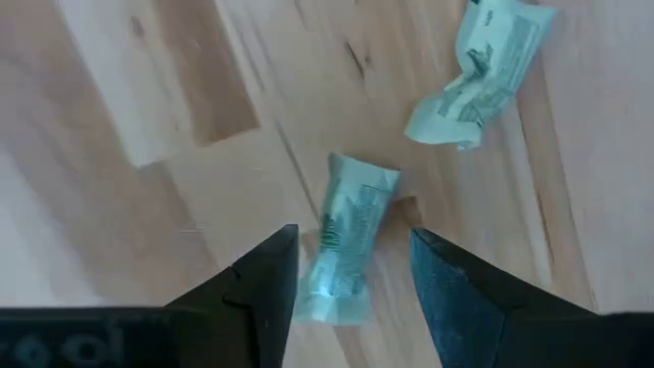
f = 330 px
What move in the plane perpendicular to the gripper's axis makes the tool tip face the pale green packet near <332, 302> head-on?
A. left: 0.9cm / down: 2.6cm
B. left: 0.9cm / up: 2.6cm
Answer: A.
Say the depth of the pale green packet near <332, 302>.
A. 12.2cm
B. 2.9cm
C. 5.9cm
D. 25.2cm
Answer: A.
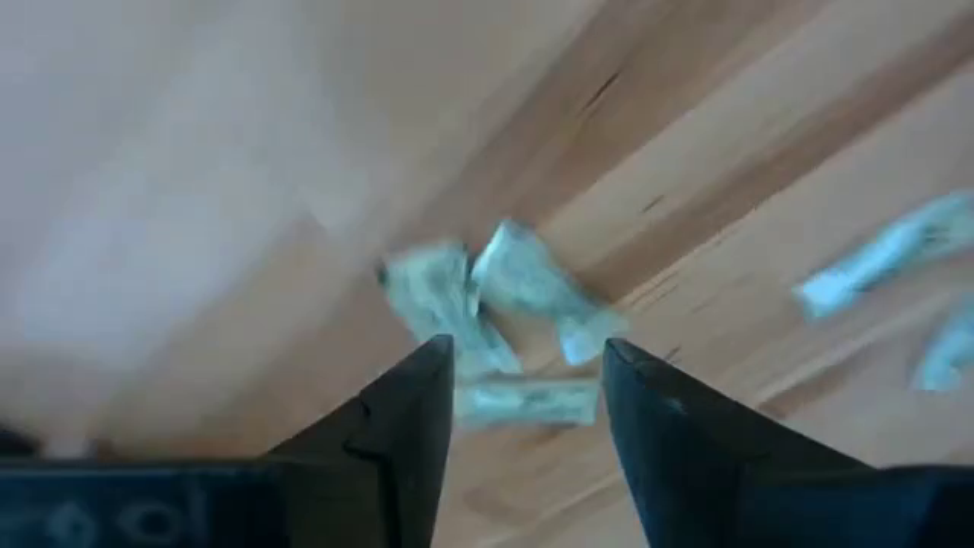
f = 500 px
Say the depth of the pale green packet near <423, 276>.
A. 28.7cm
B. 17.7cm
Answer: B.
